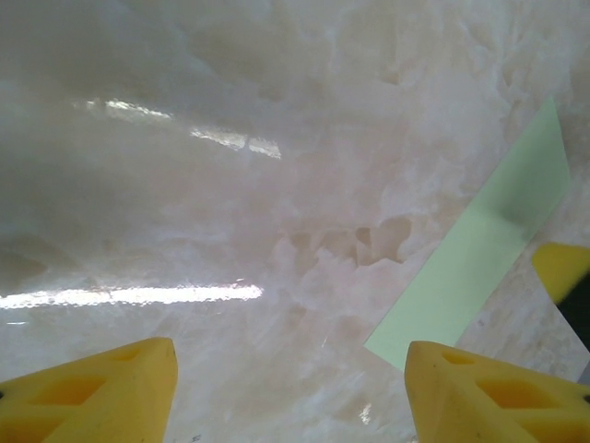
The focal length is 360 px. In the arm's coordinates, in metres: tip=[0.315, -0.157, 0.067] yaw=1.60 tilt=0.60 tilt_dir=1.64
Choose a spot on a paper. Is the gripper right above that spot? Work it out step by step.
Paper: pixel (517, 198)
Where the gripper would land: (207, 265)
Error right in the picture ≈ 0.218 m
Error up in the picture ≈ -0.015 m, after correcting for the viewing angle (in raw pixels, the point is above the landing spot)
Picture right, in the arm's axes = (cos(yaw), sin(yaw)) = (cos(1.60), sin(1.60)) = (-0.029, 1.000)
Picture up, in the arm's axes = (-sin(yaw), cos(yaw)) = (-1.000, -0.029)
Move = error right × picture right + error up × picture up = 0.218 × (-0.029, 1.000) + (-0.015) × (-1.000, -0.029) = (0.009, 0.218) m
New position = tip + move = (0.315, -0.157) + (0.009, 0.218) = (0.324, 0.061) m
Distance to move = √(0.009² + 0.218²) = 0.218 m
Lined up (within 0.02 m)? 0.218 ≥ 0.02, so no
